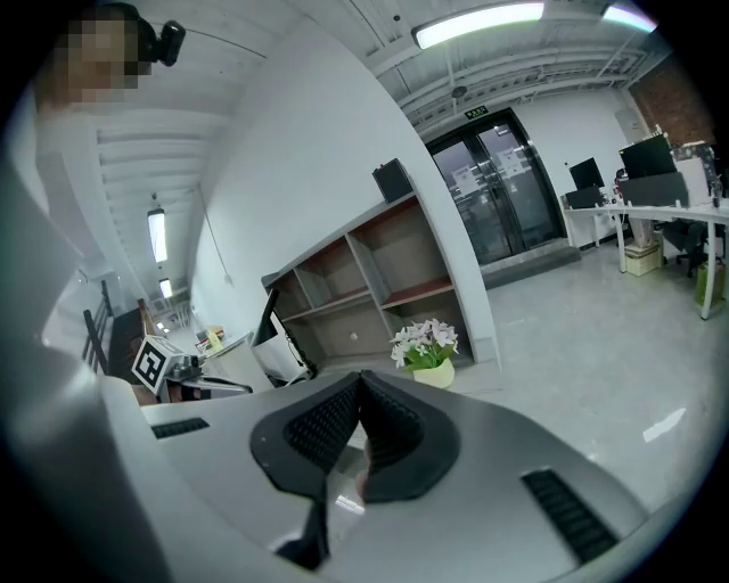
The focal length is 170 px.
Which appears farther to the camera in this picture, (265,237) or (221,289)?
(221,289)

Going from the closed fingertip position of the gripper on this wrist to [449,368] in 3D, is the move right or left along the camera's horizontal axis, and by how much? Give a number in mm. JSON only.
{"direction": "right", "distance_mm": 262}

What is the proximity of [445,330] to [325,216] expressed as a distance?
26.43 inches

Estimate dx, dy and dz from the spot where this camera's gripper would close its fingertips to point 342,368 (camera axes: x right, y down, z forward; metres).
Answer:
(-0.110, 0.347, 0.717)

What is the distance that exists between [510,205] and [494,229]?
0.53 meters

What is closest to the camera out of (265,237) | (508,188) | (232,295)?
(265,237)

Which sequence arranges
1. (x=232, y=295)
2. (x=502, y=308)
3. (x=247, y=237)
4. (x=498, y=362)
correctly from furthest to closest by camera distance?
(x=502, y=308) → (x=232, y=295) → (x=247, y=237) → (x=498, y=362)

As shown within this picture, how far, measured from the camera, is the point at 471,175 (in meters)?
2.47

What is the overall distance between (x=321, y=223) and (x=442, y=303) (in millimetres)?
624

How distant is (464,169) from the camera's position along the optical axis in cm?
248.3

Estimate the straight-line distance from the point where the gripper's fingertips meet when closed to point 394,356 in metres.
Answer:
0.45

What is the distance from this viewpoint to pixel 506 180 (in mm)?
2196

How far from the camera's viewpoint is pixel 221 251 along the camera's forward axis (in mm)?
1424

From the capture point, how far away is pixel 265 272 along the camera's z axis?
110.3 centimetres

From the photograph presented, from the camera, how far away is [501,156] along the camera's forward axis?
2074 mm

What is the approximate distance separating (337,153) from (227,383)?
846mm

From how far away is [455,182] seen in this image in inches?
104.02

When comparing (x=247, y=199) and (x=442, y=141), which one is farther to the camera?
(x=442, y=141)

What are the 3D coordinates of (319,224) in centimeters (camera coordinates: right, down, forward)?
(-21.4, -30.3, 76.3)

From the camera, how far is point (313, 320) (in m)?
0.97

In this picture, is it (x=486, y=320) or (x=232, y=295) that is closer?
(x=486, y=320)

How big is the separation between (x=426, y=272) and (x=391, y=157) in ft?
1.45

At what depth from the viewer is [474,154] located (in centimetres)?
229.9

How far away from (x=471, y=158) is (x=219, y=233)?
3.93 meters

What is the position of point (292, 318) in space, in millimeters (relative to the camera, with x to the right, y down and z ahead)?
(-391, 154, 873)

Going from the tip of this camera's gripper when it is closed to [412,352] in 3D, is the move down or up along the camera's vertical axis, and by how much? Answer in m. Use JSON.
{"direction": "down", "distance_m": 0.131}

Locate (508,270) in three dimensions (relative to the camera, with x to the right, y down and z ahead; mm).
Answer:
(2501, -334, 2492)
